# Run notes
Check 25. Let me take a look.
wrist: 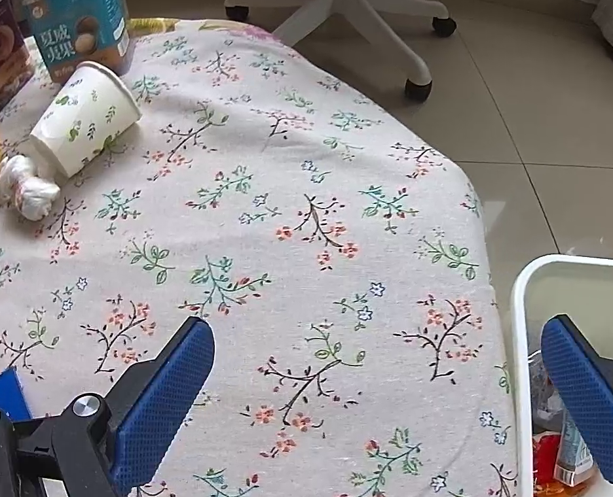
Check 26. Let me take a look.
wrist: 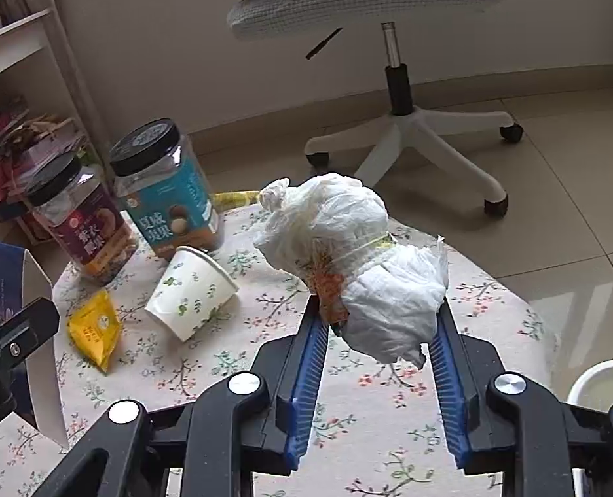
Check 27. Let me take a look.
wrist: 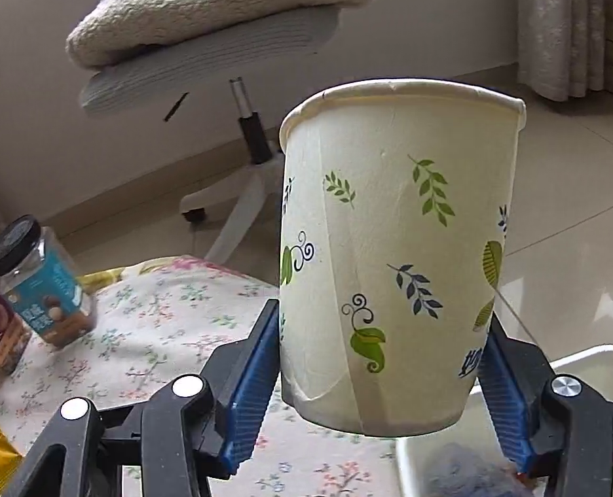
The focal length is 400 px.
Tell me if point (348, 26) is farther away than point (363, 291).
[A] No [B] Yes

[B] Yes

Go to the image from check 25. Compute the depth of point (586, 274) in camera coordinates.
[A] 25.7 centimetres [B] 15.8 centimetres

[A] 25.7 centimetres

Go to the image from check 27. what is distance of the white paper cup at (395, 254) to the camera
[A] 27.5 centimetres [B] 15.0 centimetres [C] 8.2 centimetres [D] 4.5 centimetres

[C] 8.2 centimetres

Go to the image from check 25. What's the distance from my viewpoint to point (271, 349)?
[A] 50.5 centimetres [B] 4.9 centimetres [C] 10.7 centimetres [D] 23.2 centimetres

[D] 23.2 centimetres

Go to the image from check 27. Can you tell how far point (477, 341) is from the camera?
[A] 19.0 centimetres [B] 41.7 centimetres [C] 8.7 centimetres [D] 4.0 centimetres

[C] 8.7 centimetres

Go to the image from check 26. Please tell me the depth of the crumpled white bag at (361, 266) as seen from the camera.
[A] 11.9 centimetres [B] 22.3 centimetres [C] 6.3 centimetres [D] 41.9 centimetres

[A] 11.9 centimetres

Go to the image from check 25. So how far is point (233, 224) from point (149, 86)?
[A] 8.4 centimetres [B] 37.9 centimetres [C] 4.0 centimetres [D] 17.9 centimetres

[D] 17.9 centimetres

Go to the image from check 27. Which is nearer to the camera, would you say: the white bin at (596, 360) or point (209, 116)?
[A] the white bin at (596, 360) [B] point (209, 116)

[A] the white bin at (596, 360)

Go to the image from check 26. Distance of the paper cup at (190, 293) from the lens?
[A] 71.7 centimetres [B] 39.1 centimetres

[B] 39.1 centimetres

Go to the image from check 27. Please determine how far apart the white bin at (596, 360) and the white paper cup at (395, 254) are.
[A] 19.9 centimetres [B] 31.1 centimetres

[B] 31.1 centimetres

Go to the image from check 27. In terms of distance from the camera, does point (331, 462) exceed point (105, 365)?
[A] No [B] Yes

[A] No

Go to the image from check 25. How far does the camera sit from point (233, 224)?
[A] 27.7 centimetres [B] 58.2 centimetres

[A] 27.7 centimetres

